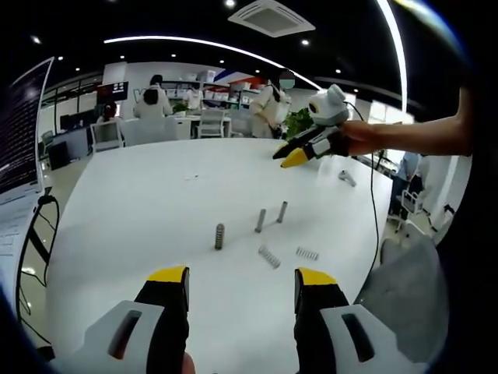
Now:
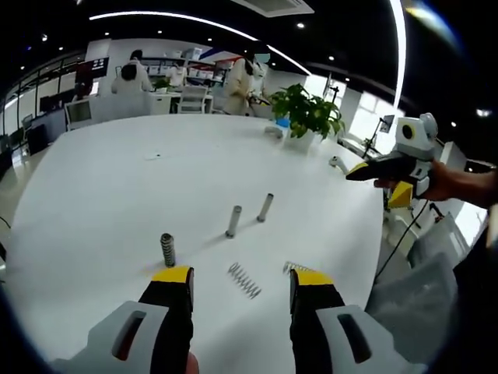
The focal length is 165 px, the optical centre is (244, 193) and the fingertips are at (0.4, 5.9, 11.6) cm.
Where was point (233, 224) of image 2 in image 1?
[260, 222]
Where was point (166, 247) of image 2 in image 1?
[219, 234]
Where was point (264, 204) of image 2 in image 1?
[281, 210]
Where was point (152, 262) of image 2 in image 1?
[200, 250]
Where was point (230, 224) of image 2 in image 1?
[258, 222]
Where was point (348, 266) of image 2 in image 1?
[352, 257]
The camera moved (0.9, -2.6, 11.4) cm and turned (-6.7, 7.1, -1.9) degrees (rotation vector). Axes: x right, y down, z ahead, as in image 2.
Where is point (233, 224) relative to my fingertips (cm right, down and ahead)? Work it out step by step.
Same point in image 1: (260, 222)
Lens distortion: small
With the camera's turn undone = (260, 222) rotated by (6.7, -7.1, 1.9) degrees = (239, 202)
Disparity in y = 202 - 224 = -22 px
Pixels from centre = 202 - 193 = 9 px
Depth = (focal length * move down - pixels from centre * move ahead) / disparity = (165 * (-2.6) - 9 * 11.4) / (-22) = (-429 - 102.6) / (-22) = -531.6 / (-22) = 24.2 cm
Right of the camera = (x - centre x) * depth / focal length = (233 - 244) * 24.2 / 165 = -1.6 cm
Down from the camera = (y - centre y) * depth / focal length = (224 - 193) * 24.2 / 165 = 4.5 cm
Offset = (right, down, depth) - fingertips = (-1.6, 4.5, 24.2) - (0.4, 5.9, 11.6) = (-2.0, -1.4, 12.6) cm
Between the fingers? no
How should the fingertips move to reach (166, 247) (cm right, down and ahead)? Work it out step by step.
Same point in image 1: (219, 234)
Lens distortion: too large to triangulate
Depth by eye ≈ 16.0 cm
Right of the camera ≈ -8.5 cm
Down from the camera ≈ 5.9 cm
Offset = (right, down, depth) - fingertips = (-8.5, 5.9, 16.0) - (0.4, 5.9, 11.6) = (-8.9, 0.0, 4.4) cm
Between the fingers? no
